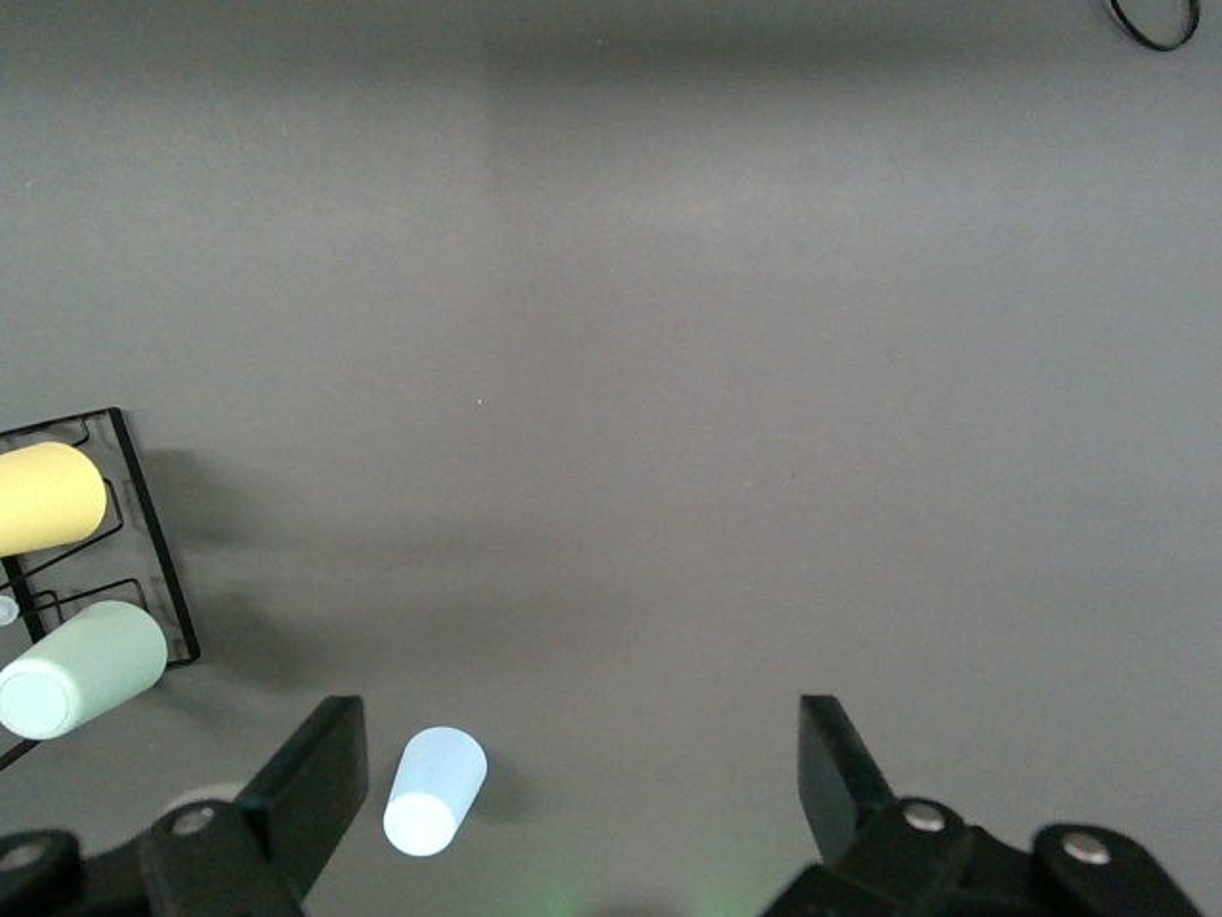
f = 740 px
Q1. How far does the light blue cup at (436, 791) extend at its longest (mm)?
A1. Roughly 107 mm at its longest.

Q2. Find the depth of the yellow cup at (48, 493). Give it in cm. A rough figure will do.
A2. 50 cm.

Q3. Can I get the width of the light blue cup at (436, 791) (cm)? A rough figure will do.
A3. It's about 7 cm across.

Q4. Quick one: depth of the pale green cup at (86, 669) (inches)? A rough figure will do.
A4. Roughly 19 in from the viewpoint.

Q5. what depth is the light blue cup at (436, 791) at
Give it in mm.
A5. The depth is 583 mm.

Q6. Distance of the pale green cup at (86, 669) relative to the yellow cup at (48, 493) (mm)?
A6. Roughly 122 mm in a straight line.

